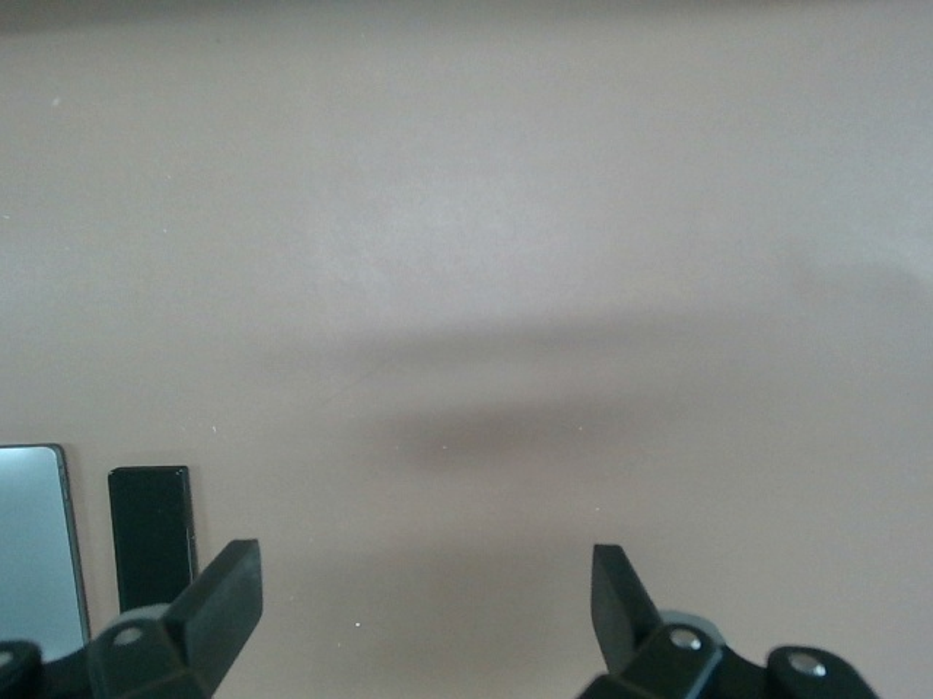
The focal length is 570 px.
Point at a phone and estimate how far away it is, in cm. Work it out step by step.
Position in the image: (150, 533)
Endpoints: (147, 466), (160, 603)
Size in pixels = √((160 - 147)² + (603 - 466)²) = 138 px
Physical size ≈ 13.5 cm
Depth = focal length × physical size / size in pixels = 570 × 13.5 / 138 = 55.8 cm
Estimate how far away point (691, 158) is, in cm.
49.3
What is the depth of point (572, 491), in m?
0.53
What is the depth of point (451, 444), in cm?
52.5
